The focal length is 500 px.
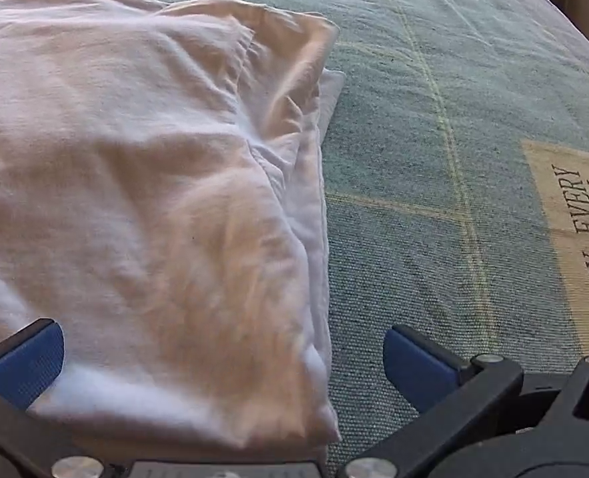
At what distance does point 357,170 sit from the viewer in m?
0.235

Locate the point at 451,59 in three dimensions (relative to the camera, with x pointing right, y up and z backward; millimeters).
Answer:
(121, 132, -342)

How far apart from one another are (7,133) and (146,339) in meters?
0.106

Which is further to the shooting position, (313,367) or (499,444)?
(313,367)

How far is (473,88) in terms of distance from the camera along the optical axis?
0.314 metres

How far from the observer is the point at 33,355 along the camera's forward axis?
0.361 feet

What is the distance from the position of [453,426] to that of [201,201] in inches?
5.00

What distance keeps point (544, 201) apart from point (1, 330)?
0.858ft

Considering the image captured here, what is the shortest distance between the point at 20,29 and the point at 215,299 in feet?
0.655

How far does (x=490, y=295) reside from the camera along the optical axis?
199 mm

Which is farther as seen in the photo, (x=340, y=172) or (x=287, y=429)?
(x=340, y=172)

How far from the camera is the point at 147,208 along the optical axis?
17.6 centimetres

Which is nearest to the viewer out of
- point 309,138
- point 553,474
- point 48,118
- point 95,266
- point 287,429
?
point 553,474

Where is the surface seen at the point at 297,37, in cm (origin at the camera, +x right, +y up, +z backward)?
(0.3, 11.0, -25.5)

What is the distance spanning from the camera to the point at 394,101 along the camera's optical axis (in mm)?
282

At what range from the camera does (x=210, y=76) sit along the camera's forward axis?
22.6 centimetres

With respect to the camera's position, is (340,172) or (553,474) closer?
(553,474)

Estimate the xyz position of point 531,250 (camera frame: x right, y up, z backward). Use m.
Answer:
(0.116, -0.007, -0.222)

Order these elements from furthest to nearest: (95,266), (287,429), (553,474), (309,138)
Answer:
(309,138) > (95,266) > (287,429) > (553,474)

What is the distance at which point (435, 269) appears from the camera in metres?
0.202

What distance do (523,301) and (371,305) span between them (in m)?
0.074

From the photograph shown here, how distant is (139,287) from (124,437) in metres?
0.053

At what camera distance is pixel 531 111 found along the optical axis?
0.316m
